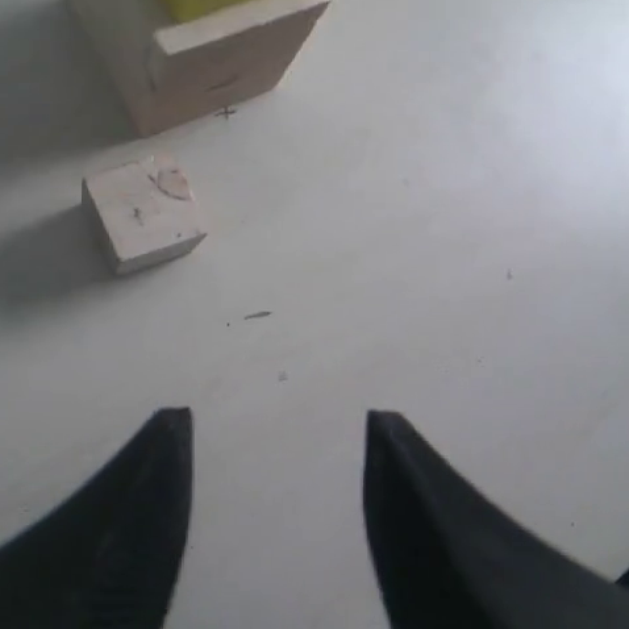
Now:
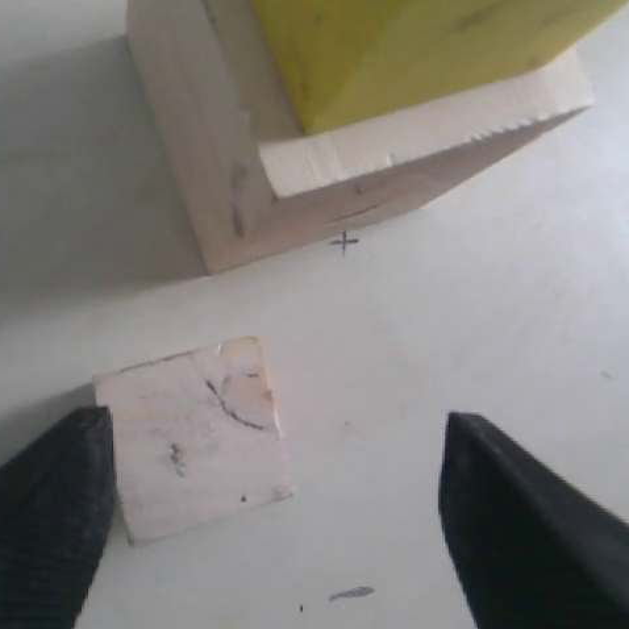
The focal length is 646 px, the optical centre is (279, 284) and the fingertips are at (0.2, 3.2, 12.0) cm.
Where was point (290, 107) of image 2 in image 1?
[166, 9]
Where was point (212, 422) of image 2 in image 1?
[155, 197]
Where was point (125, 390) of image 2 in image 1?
[103, 181]
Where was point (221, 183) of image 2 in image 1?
[138, 65]
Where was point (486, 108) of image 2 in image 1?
[269, 5]
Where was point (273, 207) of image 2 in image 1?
[166, 63]
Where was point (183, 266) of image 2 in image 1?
[125, 134]
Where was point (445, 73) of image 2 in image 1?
out of view
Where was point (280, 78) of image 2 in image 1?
out of view
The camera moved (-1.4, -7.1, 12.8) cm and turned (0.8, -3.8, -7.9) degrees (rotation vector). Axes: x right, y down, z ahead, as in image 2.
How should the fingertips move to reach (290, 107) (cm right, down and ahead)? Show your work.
In image 1: (166, 9)
Lens distortion: small
With the camera's turn undone = (166, 9) rotated by (-0.8, 3.8, 7.9) degrees = (248, 12)
Shift in y = 12 - 107 = -95 px
Pixels from centre = 12 - 284 = -272 px
Depth = (focal length * move down - pixels from centre * move ahead) / shift = (646 * (-7.1) - (-272) * 12.8) / (-95) = (-4586.6 - (-3481.6)) / (-95) = -1105 / (-95) = 11.6 cm
Right of the camera = (x - centre x) * depth / focal length = (290 - 279) * 11.6 / 646 = 0.2 cm
Down from the camera = (y - centre y) * depth / focal length = (107 - 284) * 11.6 / 646 = -3.2 cm
Offset = (right, down, depth) - fingertips = (0.2, -3.2, 11.6) - (0.2, 3.2, 12.0) = (0.0, -6.4, -0.4) cm
Between the fingers? no
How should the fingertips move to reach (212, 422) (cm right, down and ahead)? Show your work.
In image 1: (155, 197)
Lens distortion: small
With the camera's turn undone = (155, 197) rotated by (-0.8, 3.8, 7.9) degrees = (211, 194)
Shift in y = 194 - 422 = -228 px
Pixels from centre = 194 - 284 = -90 px
Depth = (focal length * move down - pixels from centre * move ahead) / shift = (646 * (-7.1) - (-90) * 12.8) / (-228) = (-4586.6 - (-1152)) / (-228) = -3434.6 / (-228) = 15.1 cm
Right of the camera = (x - centre x) * depth / focal length = (212 - 279) * 15.1 / 646 = -1.6 cm
Down from the camera = (y - centre y) * depth / focal length = (422 - 284) * 15.1 / 646 = 3.2 cm
Offset = (right, down, depth) - fingertips = (-1.6, 3.2, 15.1) - (0.2, 3.2, 12.0) = (-1.8, 0.0, 3.1) cm
Between the fingers? no
